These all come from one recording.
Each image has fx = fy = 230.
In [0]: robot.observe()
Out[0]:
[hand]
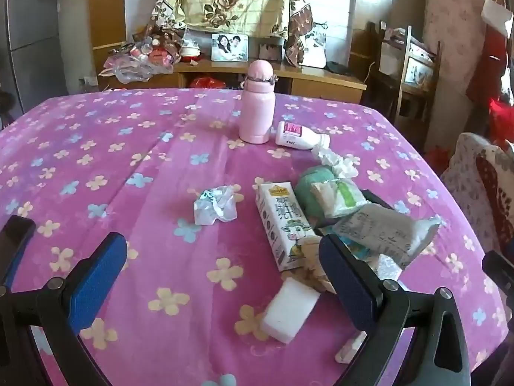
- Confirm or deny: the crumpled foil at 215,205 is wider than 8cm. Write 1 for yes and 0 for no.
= 0
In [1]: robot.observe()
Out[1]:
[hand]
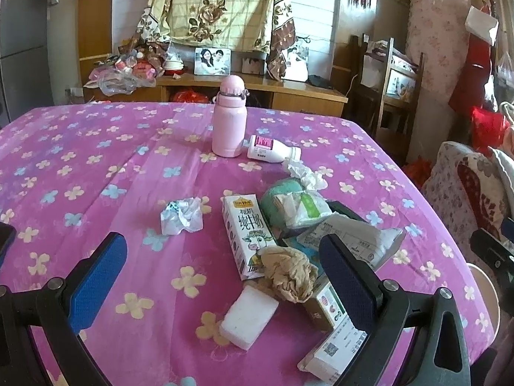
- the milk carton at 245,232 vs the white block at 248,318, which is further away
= milk carton
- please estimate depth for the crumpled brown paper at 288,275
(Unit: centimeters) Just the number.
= 20.4
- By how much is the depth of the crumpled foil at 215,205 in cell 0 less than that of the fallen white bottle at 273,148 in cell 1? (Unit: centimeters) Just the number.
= 16.2
